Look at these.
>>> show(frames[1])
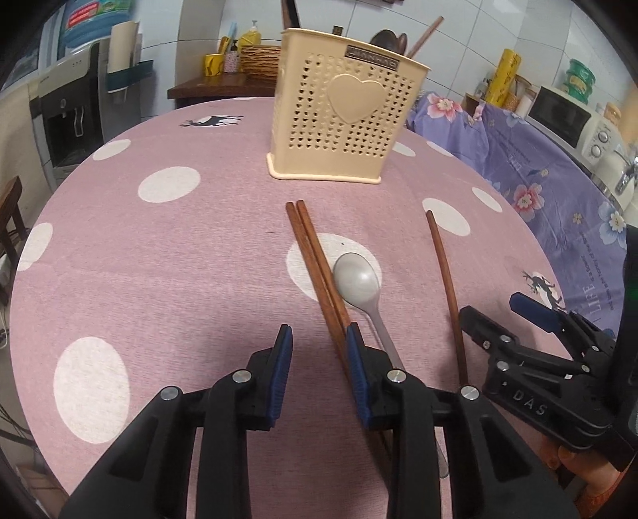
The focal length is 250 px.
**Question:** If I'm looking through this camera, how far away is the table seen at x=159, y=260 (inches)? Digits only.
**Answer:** 5.9

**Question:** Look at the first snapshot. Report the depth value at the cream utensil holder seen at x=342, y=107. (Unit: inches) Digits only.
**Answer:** 7.5

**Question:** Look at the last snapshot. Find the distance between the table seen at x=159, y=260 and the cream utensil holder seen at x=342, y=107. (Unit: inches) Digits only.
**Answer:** 7.9

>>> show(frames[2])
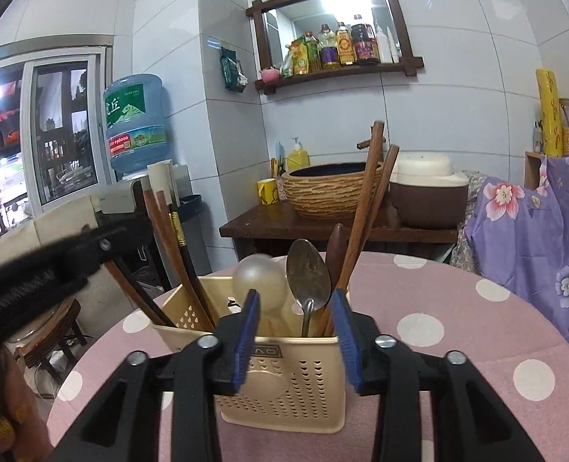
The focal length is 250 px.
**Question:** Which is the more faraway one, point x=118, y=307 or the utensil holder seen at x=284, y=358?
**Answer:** point x=118, y=307

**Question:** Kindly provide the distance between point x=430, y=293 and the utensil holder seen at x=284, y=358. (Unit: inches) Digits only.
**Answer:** 12.7

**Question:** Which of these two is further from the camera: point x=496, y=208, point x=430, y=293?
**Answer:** point x=496, y=208

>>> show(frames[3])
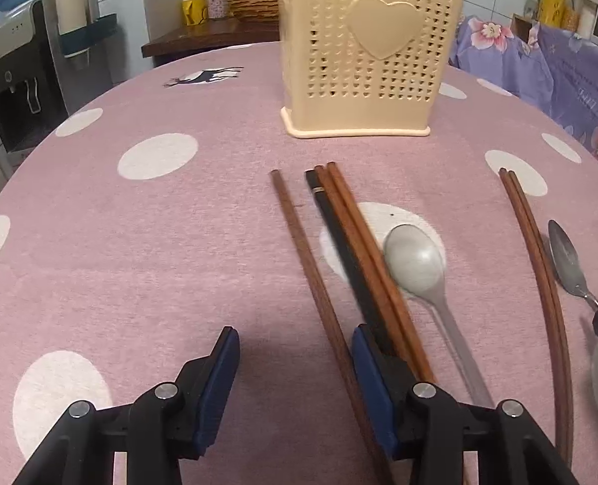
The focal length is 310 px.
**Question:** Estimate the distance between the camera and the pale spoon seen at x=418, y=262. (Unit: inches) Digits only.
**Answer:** 5.6

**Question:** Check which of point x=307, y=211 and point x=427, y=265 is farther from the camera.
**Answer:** point x=307, y=211

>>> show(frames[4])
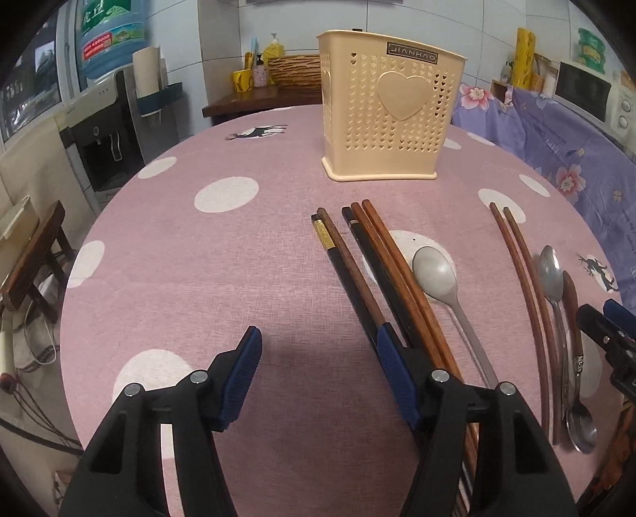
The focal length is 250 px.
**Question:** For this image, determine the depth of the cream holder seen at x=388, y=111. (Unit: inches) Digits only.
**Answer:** 7.4

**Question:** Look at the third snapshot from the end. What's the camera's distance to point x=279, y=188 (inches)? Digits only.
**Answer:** 42.7

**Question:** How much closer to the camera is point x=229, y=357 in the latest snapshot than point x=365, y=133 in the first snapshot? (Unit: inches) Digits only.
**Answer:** 5.3

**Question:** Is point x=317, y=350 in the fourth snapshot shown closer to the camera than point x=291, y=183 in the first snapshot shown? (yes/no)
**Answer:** yes

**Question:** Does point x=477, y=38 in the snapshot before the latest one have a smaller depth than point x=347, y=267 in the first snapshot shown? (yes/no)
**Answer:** no

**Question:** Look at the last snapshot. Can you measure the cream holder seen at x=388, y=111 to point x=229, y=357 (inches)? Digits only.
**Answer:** 9.1

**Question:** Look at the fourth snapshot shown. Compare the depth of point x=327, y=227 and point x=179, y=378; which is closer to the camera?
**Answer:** point x=179, y=378

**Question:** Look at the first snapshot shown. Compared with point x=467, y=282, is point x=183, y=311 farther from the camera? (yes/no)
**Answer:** no

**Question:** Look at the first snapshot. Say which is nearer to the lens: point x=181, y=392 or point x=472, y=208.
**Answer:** point x=181, y=392

